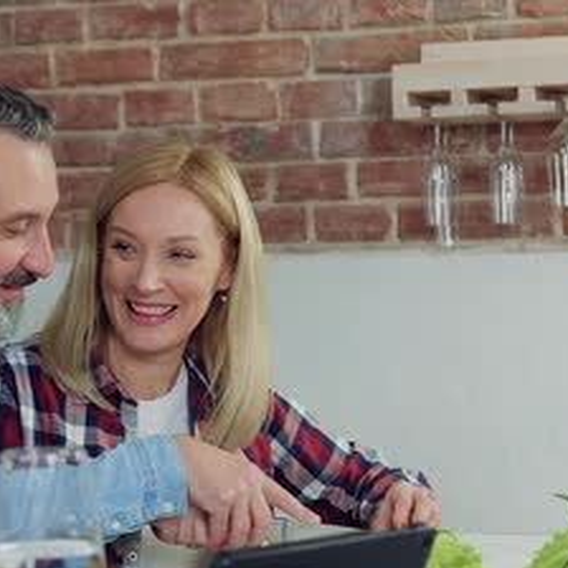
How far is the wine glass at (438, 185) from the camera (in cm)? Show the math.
Endpoints: (441, 123), (440, 246)
True size ≈ 23.8 cm
Size in the image = √((441 − 440)² + (246 − 123)²) = 123 px
Focal length ≈ 1990 px
Depth = focal length × true size / size in the image = 1990 × 23.8 / 123 = 385.1 cm
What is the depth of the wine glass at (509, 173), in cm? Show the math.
Endpoints: (507, 121), (507, 226)
True size ≈ 20.1 cm
Size in the image = 226 − 121 = 105 px
Depth = focal length × true size / size in the image = 1990 × 20.1 / 105 = 380.9 cm
